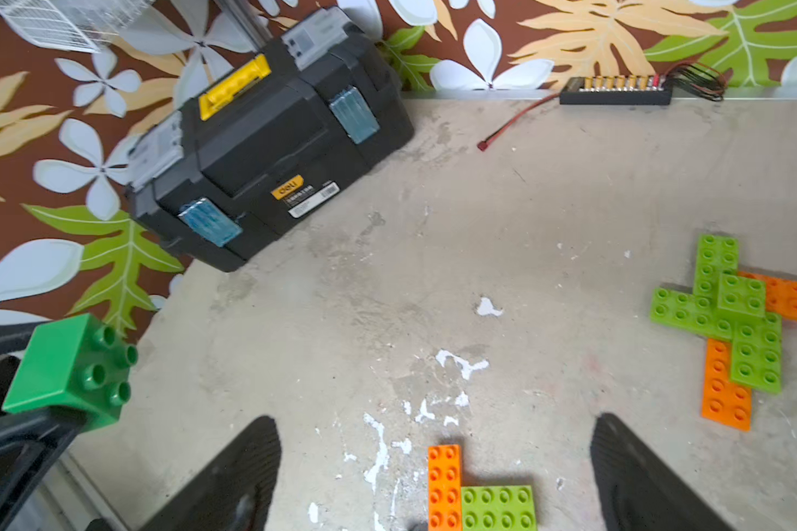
**Question:** In a left-right mirrored copy of this photo, which side shows the dark green brick @ (72, 370), left or right?
**Answer:** right

**Question:** Which direction, left or right in the image, do you nudge the dark green brick @ (72, 370) to move it farther from the lime-and-orange cross?
**Answer:** left

**Question:** To set a sponge in the opposite half of the image from the lime-and-orange cross, should the robot put it in the right or left half?
**Answer:** left

**Question:** If the camera may only move in a straight line, which of the lime-and-orange cross or the dark green brick @ (72, 370) is the shorter trip to bump?
**Answer:** the dark green brick

**Question:** If the lime-and-orange cross and the dark green brick @ (72, 370) were lined up directly in front of the lens without changing how far each is from it, which would be at least partly hidden, the lime-and-orange cross or the dark green brick @ (72, 370)?
**Answer:** the lime-and-orange cross

